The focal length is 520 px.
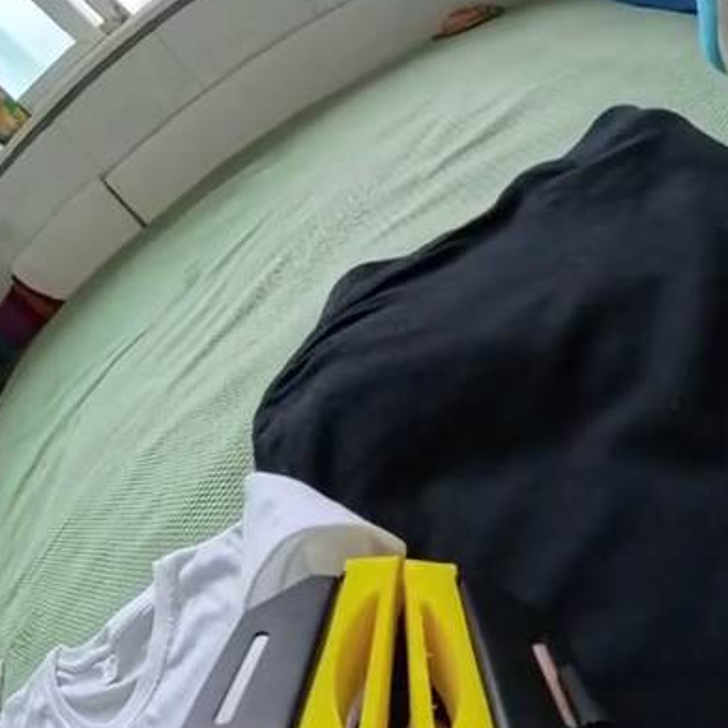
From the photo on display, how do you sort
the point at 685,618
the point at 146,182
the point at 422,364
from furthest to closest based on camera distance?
the point at 146,182, the point at 422,364, the point at 685,618

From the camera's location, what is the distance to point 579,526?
5.82 inches

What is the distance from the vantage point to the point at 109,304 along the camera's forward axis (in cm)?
120.6

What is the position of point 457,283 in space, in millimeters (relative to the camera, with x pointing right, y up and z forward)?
(41, 37, 240)

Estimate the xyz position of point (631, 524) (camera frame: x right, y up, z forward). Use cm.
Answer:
(8.1, -4.3, 14.0)

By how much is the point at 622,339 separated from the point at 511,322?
43 millimetres

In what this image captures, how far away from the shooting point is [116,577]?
18.98 inches

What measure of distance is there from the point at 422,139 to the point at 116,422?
1.957ft

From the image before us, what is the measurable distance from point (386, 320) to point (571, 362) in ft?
0.275

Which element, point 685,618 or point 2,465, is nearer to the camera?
point 685,618

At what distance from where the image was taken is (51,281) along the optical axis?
4.919ft

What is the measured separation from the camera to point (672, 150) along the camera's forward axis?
21.9 centimetres

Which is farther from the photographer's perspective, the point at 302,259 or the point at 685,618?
the point at 302,259

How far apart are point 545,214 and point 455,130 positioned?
577 millimetres

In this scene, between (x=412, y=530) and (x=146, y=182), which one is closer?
(x=412, y=530)

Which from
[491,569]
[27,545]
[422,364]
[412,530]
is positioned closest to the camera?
[491,569]

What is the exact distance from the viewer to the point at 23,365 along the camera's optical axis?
140.6 cm

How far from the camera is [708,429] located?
14.7 cm

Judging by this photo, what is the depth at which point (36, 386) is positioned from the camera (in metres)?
1.190

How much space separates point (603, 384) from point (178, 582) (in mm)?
386

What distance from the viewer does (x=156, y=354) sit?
802 mm

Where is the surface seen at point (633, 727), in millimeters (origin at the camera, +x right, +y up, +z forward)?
(71, -87, 99)

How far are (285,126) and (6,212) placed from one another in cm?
81.0
